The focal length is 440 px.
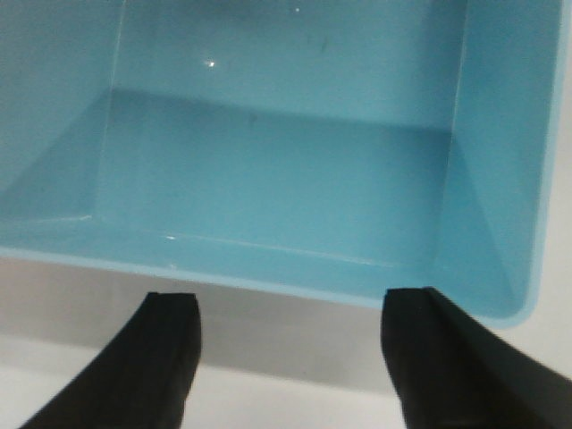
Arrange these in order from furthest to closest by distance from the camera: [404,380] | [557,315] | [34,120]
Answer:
[557,315], [34,120], [404,380]

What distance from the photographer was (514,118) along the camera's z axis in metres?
0.208

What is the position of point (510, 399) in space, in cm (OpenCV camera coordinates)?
(3.3, 2.9, 6.5)

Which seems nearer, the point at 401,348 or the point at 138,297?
the point at 401,348

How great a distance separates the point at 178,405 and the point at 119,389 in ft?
0.060

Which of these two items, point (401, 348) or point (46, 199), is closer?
point (401, 348)

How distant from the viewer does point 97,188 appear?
0.273 meters

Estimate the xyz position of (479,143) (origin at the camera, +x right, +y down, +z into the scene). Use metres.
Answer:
(0.101, -0.029, 0.233)

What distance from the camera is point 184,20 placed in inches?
10.89

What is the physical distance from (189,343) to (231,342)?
178 mm

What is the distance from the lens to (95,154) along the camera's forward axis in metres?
0.270

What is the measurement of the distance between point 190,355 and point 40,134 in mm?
174

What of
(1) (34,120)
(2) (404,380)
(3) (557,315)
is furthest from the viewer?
(3) (557,315)

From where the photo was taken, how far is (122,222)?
0.270 metres

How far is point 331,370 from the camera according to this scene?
26.1 centimetres

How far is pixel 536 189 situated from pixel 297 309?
0.472 ft

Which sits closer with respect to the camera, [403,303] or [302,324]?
[403,303]

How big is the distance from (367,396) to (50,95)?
239mm

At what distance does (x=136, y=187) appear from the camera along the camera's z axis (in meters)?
0.271

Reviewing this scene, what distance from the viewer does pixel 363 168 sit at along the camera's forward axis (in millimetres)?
265

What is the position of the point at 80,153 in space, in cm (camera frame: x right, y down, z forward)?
(-11.8, -2.7, 25.8)

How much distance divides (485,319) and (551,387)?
0.132 meters

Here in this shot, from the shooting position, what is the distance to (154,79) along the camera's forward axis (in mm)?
276
